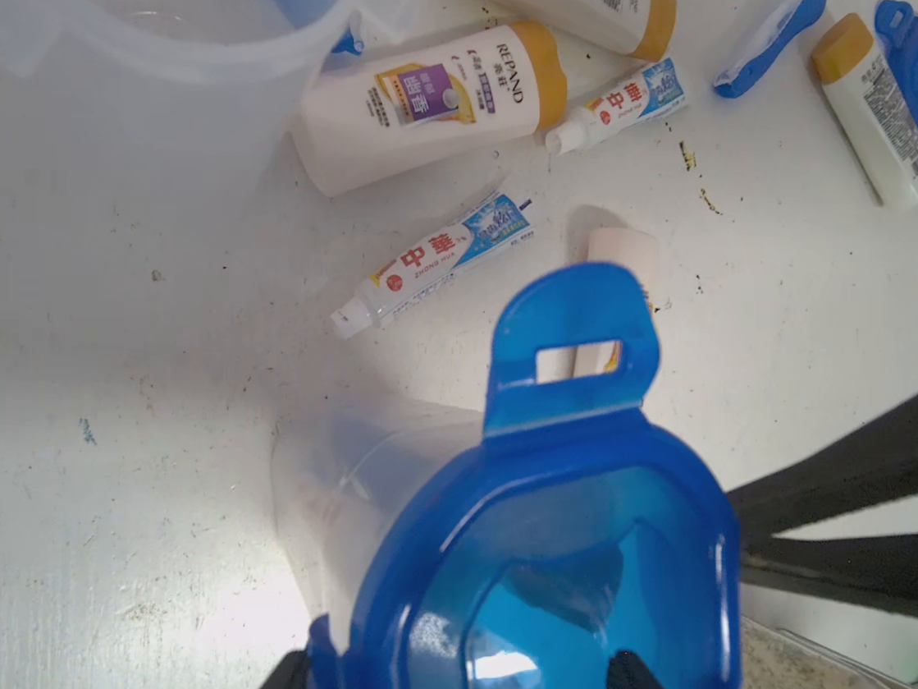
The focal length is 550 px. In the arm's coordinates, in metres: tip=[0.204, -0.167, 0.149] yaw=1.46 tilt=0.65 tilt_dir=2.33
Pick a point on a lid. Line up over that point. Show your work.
Lid: pixel (559, 555)
Going straight down, the gripper lands at: (436, 669)
Gap right in the image ~ 0.022 m
Gap up in the image ~ 0.017 m
Image right, in the arm's axes = (cos(yaw), sin(yaw)) = (cos(1.46), sin(1.46)) = (0.111, 0.994)
Image up, in the arm's axes = (-sin(yaw), cos(yaw)) = (-0.994, 0.111)
Move = gap right * image right + gap up * image up = 0.022 * (0.111, 0.994) + 0.017 * (-0.994, 0.111) = (-0.014, 0.024) m
New position = tip + move = (0.204, -0.167) + (-0.014, 0.024) = (0.190, -0.143) m
Length of the move = sqrt((-0.014)**2 + 0.024**2) = 0.028 m
Lined up before moving (within 0.02 m)? 0.028 >= 0.02, so no
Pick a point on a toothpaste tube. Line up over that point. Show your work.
Toothpaste tube: pixel (646, 97)
Going straight down, the gripper lands at: (436, 669)
Gap right in the image ~ 0.171 m
Gap up in the image ~ 0.172 m
Image right, in the arm's axes = (cos(yaw), sin(yaw)) = (cos(1.46), sin(1.46)) = (0.111, 0.994)
Image up, in the arm's axes = (-sin(yaw), cos(yaw)) = (-0.994, 0.111)
Move = gap right * image right + gap up * image up = 0.171 * (0.111, 0.994) + 0.172 * (-0.994, 0.111) = (-0.152, 0.189) m
New position = tip + move = (0.204, -0.167) + (-0.152, 0.189) = (0.052, 0.022) m
Length of the move = sqrt((-0.152)**2 + 0.189**2) = 0.243 m
Lined up before moving (within 0.02 m)? 0.243 >= 0.02, so no
